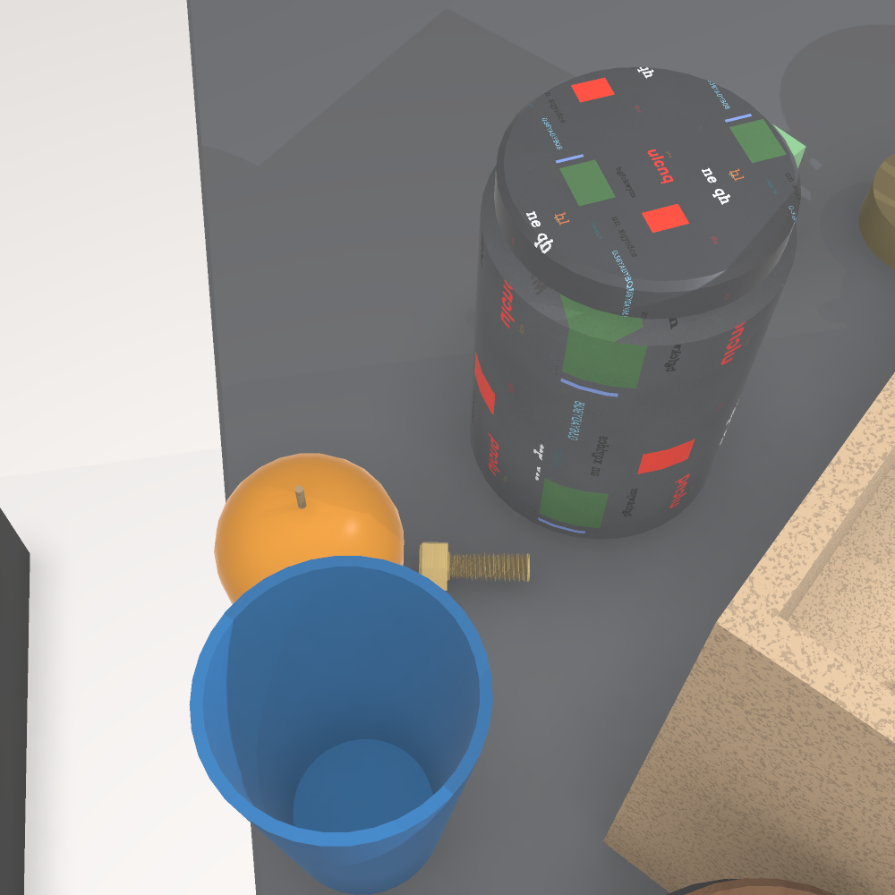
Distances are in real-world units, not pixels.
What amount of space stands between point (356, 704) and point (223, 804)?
2.299 ft

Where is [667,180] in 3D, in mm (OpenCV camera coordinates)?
(59, -71, 320)

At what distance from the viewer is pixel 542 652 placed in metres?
0.397

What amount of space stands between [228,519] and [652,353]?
140 millimetres

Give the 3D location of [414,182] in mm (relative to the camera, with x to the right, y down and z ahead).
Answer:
(-14, -112, 506)

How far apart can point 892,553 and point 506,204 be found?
19.7 centimetres

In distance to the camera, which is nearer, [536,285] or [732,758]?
[732,758]

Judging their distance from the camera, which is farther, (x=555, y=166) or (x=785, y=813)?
(x=555, y=166)

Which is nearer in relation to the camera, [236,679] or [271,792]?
[236,679]

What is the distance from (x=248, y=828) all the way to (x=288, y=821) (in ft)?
2.229

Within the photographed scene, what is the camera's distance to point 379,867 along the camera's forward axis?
303 mm

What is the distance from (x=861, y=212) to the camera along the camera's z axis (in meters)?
0.495

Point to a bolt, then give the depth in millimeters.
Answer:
(464, 566), 402 millimeters

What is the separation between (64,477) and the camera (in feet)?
3.817

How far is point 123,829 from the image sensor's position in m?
0.991

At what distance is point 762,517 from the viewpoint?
16.72 inches

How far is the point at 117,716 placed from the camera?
104.0cm

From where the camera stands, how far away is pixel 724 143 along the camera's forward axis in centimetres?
32.7
